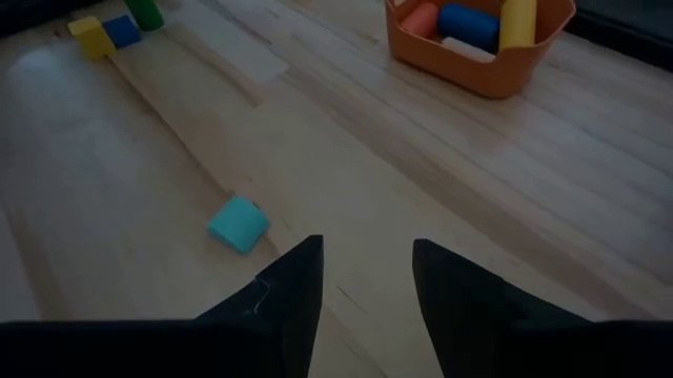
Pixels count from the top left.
If someone pokes the right side of the blue block located at 120,27 from the camera's perspective, does it slide closer or farther with respect to the small light-blue block located at 239,225?
Answer: Farther.
Towing the small light-blue block located at 239,225 and the blue block located at 120,27 away from the lens together, is the blue block located at 120,27 the trailing one?
Answer: No.
If the picture loses rows of pixels from its bottom, does the small light-blue block located at 239,225 outlast the blue block located at 120,27?
Answer: No.
If this picture were projected onto a translucent screen, which side would the blue block located at 120,27 be on for someone watching from behind it: right or left?
Answer: Right.
